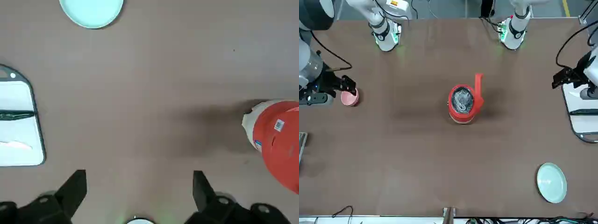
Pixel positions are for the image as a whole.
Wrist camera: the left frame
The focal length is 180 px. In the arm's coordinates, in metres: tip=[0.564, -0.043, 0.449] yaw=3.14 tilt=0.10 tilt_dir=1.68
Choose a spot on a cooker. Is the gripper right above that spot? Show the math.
Cooker: at (280, 145)
Spot straight below the gripper: (148, 98)
Error right in the image ≈ 0.306 m
Error up in the image ≈ -0.080 m
Image right, in the arm's axes = (cos(yaw), sin(yaw)) = (cos(3.14), sin(3.14)) = (-1.000, 0.002)
Image up, in the arm's axes = (-sin(yaw), cos(yaw)) = (-0.002, -1.000)
Move = error right × image right + error up × image up = 0.306 × (-1.000, 0.002) + (-0.080) × (-0.002, -1.000) = (-0.306, 0.081) m
Goal = tip + move = (0.564, -0.043) + (-0.306, 0.081) = (0.258, 0.038) m
Length of the move = √((-0.306)² + 0.081²) = 0.317 m
Lined up (within 0.02 m)? 0.317 ≥ 0.02, so no
